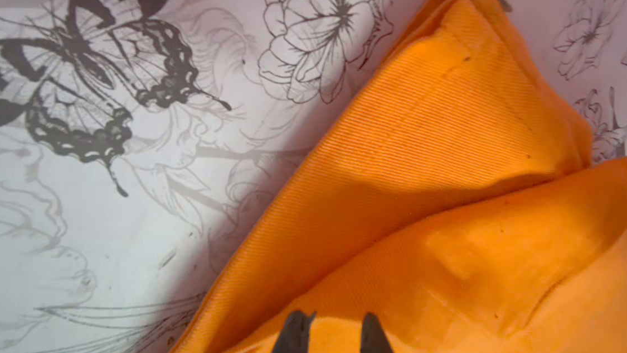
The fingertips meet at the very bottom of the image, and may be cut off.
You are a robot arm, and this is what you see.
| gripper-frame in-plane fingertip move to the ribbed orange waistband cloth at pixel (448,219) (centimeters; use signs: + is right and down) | (+5.1, +2.7) |
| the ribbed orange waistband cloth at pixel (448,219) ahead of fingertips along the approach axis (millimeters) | 72 |
